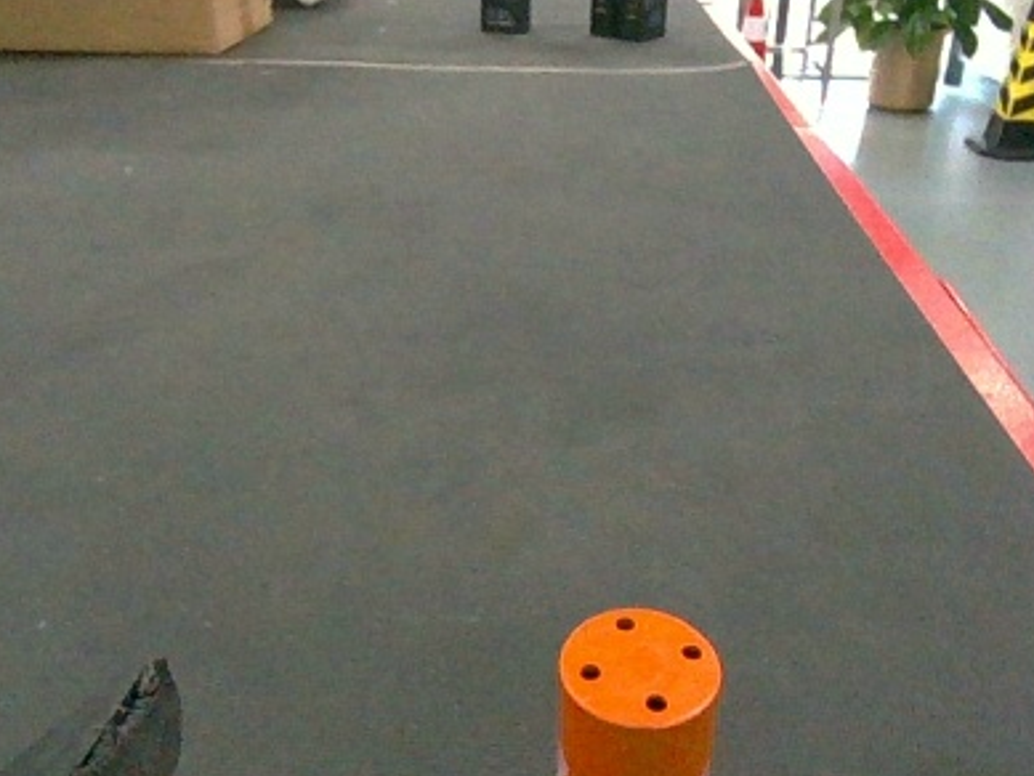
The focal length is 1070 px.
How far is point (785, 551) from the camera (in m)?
0.46
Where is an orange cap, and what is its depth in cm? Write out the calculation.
Location: (639, 673)
Opposite edges: (559, 760), (708, 760)
Apparent span = 708 - 559 = 149 px
True span ≈ 4.0 cm
Distance from the camera = focal length · true span / apparent span = 1070 · 4.0 / 149 = 28.7 cm
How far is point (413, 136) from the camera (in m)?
1.08
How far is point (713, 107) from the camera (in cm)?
118.4
